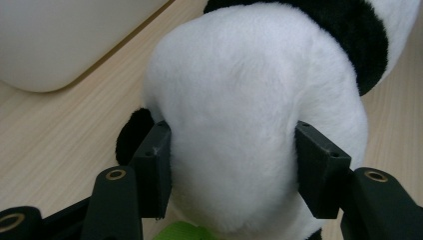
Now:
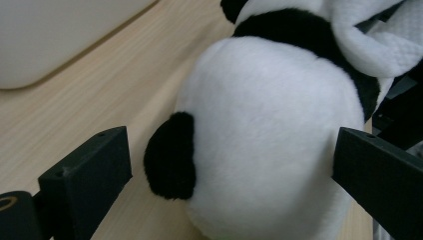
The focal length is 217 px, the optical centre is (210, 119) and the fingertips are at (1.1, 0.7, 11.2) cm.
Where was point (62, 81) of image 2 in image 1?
[94, 81]
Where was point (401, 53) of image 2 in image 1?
out of view
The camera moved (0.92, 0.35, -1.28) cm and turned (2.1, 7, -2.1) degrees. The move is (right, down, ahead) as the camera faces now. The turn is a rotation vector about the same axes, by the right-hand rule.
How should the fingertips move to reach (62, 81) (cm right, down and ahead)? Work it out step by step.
In image 1: (94, 81)
Lens distortion: small
With the camera's turn undone = (94, 81) rotated by (-2.1, -7, 2.1) degrees = (60, 82)
Disparity in x = 60 - 62 = -2 px, too small to triangulate
Depth by eye ≈ 20.1 cm
Right of the camera ≈ -13.9 cm
Down from the camera ≈ -3.6 cm
Offset = (right, down, depth) - fingertips = (-13.9, -3.6, 20.1) - (1.1, 0.7, 11.2) = (-15.0, -4.3, 8.9) cm
Would the fingertips close on that exact spot? no
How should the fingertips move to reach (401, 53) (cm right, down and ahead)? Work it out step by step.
In image 1: out of view, so can't triangulate
Depth by eye ≈ 13.0 cm
Right of the camera ≈ 11.6 cm
Down from the camera ≈ -4.0 cm
Offset = (right, down, depth) - fingertips = (11.6, -4.0, 13.0) - (1.1, 0.7, 11.2) = (10.5, -4.7, 1.8) cm
Would the fingertips close on that exact spot? no
